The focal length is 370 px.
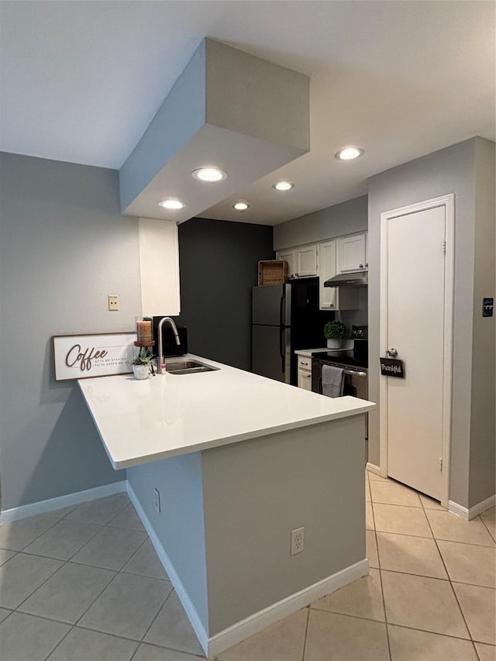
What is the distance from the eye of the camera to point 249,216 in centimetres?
417

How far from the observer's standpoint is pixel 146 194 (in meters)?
2.17

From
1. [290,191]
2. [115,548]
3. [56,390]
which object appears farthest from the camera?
[290,191]

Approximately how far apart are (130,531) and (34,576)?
0.52 meters

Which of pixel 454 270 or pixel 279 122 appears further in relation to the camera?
pixel 454 270

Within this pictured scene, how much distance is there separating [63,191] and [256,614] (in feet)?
8.60

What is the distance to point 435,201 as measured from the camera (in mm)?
2408

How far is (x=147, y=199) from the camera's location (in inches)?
89.7

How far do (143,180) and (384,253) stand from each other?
1765 millimetres

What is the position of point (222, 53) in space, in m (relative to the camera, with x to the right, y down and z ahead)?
(-0.09, -1.01, 1.36)

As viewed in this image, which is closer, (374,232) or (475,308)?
(475,308)

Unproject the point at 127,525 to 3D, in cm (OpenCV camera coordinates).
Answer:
(-75, 121, 231)

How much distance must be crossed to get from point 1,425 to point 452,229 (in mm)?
3094

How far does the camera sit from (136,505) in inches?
98.0

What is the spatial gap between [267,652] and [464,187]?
2.58 metres

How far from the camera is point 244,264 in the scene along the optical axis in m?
4.53

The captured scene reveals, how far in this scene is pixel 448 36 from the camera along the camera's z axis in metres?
1.36

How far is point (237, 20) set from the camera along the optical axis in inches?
49.1

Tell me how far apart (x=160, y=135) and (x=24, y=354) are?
162 centimetres

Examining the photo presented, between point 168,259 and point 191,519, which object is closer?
point 191,519

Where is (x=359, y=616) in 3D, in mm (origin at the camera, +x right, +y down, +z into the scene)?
(483, 1241, 1611)

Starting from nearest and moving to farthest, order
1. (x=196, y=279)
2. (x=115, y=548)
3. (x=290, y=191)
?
(x=115, y=548)
(x=290, y=191)
(x=196, y=279)

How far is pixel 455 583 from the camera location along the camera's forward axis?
1807 millimetres
